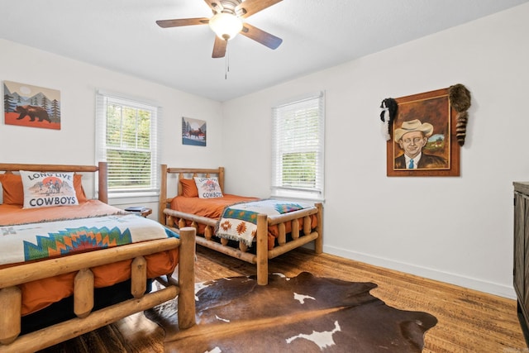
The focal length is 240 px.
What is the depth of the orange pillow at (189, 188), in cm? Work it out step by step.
Endpoints: (188, 178), (188, 197)
Physical size: about 28.7 cm
Size in the image = 197 - 178 = 19 px
Depth = focal length * physical size / size in the image = 240 * 28.7 / 19 = 362.5 cm
